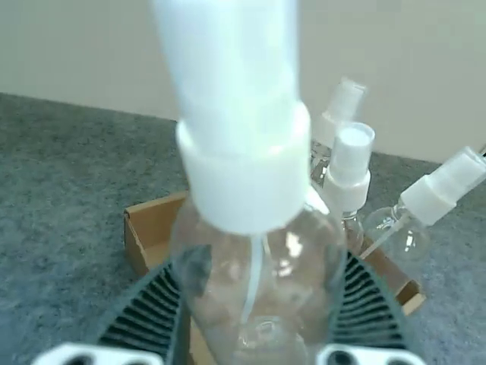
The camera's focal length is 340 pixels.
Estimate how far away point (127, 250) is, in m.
0.245
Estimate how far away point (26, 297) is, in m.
0.213
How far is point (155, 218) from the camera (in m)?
0.244
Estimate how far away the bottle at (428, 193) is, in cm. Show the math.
Physical size ≈ 7.1 cm
Edges: (386, 254), (460, 150)
Size in the image = sqrt((460 - 386)^2 + (254 - 150)^2) = 128 px
Distance = focal length * physical size / size in the image = 340 * 7.1 / 128 = 18.9 cm
